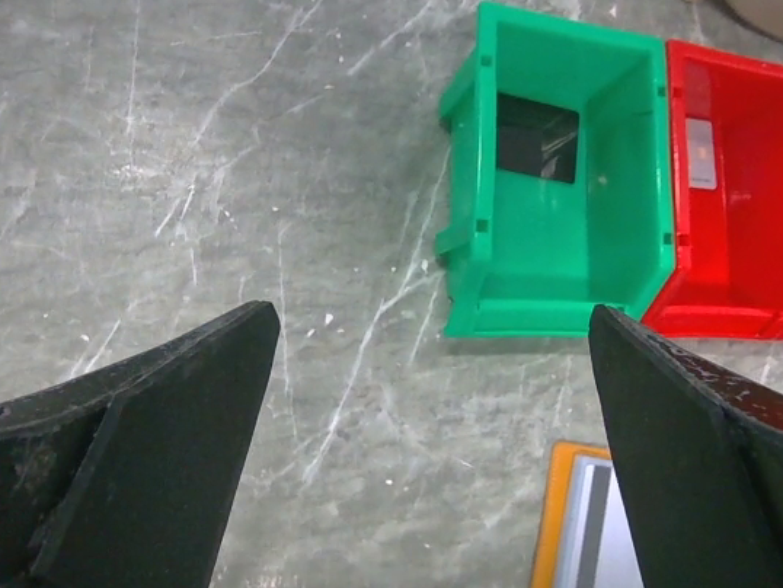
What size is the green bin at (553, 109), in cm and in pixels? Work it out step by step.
True size ≈ 18.3 cm
Edges: (555, 18), (555, 335)
Size in the image = 335 - 18 = 317 px
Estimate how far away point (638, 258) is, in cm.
33.7
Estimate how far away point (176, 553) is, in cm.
9.7
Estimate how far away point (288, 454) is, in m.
0.320
